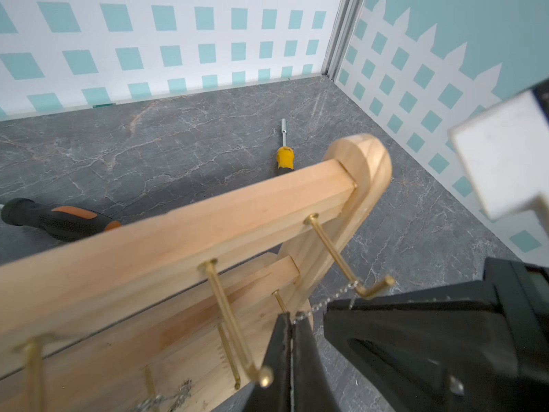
Q: Can you measure the spot at (413,160) to the orange-and-black screwdriver at (55,221)? Measure in centimeters.
A: 50.3
Q: What depth does the camera see the orange-and-black screwdriver at (55,221) at? Measure in centimeters.
A: 22.4
Q: How far from the camera would you say the spot at (413,160) is? Measure in centimeters.
A: 41.2
Q: What's the distance to the spot at (176,168) from the camera position? Measure in centimeters.
A: 31.6
Q: Q: distance between the spot at (175,222) and the spot at (359,384)? Measure in centimeters.
A: 23.2
Q: What's the distance from my viewpoint to the spot at (88,152)? Measure in centimeters.
A: 30.6
